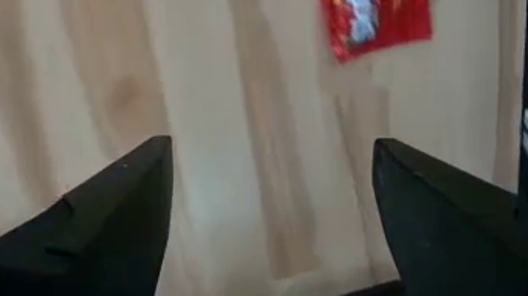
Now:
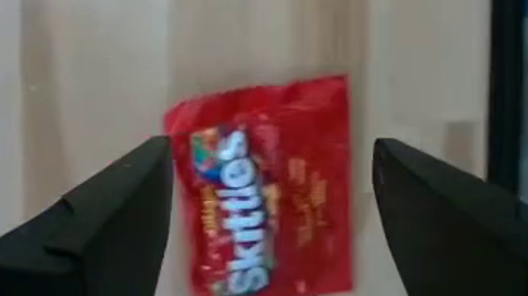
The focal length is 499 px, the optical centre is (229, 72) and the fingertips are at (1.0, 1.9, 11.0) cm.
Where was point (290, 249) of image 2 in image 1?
[388, 12]
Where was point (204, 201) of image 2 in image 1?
out of view
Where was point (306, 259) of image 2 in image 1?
[399, 18]
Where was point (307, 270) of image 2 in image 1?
[400, 25]
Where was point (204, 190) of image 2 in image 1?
out of view
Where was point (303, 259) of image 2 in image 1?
[397, 18]
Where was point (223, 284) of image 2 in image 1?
[348, 35]
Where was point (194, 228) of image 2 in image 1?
[327, 2]
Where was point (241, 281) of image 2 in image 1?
[359, 32]
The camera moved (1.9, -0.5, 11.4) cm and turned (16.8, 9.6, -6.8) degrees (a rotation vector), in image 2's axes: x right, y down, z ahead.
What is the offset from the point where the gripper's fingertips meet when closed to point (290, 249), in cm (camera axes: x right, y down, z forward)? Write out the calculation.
Same point in image 1: (388, 12)
Lens distortion: small
Corrected for the turn = (388, 12) rotated by (-16.8, -9.6, 6.8) degrees = (298, 173)
Disparity in y = 173 - 249 = -76 px
Pixels from centre = 173 - 72 = 101 px
Depth = (focal length · move down - pixels from centre · move ahead) / disparity = (499 · (-0.5) - 101 · 11.4) / (-76) = (-249.5 - 1151.4) / (-76) = -1400.9 / (-76) = 18.4 cm
Right of the camera = (x - centre x) · depth / focal length = (290 - 229) · 18.4 / 499 = 2.2 cm
Down from the camera = (y - centre y) · depth / focal length = (249 - 72) · 18.4 / 499 = 6.5 cm
From the fingertips = (right, down, depth) - fingertips = (2.2, 6.5, 18.4) - (1.0, 1.9, 11.0) = (1.2, 4.6, 7.4) cm
Would the fingertips close on that exact spot? no
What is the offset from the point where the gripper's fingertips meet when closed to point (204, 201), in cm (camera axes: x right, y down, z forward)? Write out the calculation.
Same point in image 1: out of view, so can't triangulate
Estimated depth ≈ 16.7 cm
Right of the camera = (x - centre x) · depth / focal length = (204 - 229) · 16.7 / 499 = -0.8 cm
Down from the camera = (y - centre y) · depth / focal length = (201 - 72) · 16.7 / 499 = 4.3 cm
From the fingertips = (right, down, depth) - fingertips = (-0.8, 4.3, 16.7) - (1.0, 1.9, 11.0) = (-1.8, 2.4, 5.7) cm
Would the fingertips close on that exact spot? no
